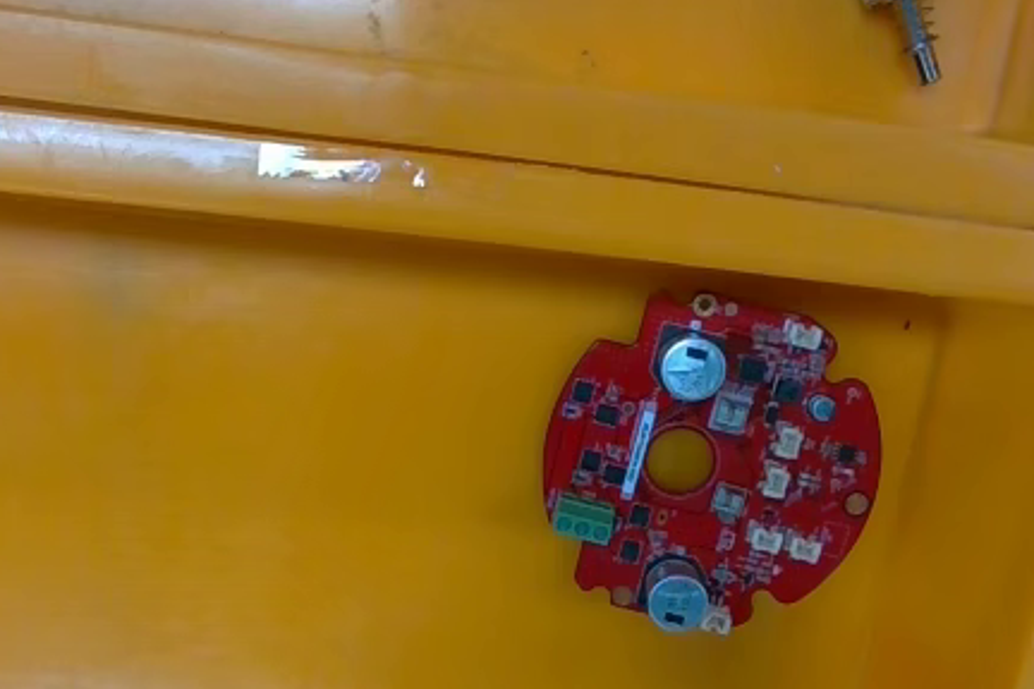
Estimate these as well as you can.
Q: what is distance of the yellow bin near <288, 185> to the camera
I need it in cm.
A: 17.5
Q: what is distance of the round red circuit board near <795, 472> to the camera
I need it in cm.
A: 25.5
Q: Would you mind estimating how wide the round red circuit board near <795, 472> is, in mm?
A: 91
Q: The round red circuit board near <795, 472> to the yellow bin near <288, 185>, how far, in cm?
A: 15.2
